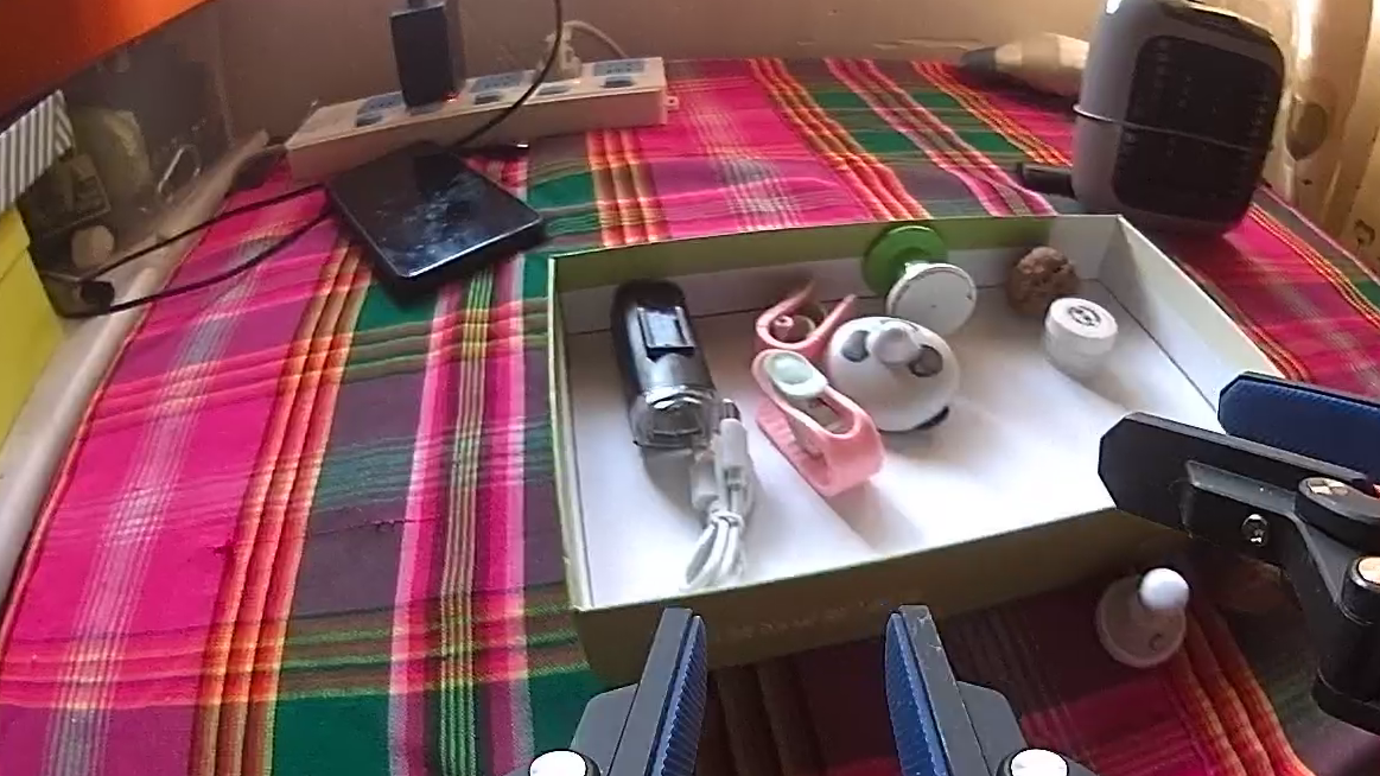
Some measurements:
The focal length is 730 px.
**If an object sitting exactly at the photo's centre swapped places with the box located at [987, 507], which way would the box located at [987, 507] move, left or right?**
left

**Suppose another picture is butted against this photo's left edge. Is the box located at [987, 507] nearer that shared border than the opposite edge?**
no

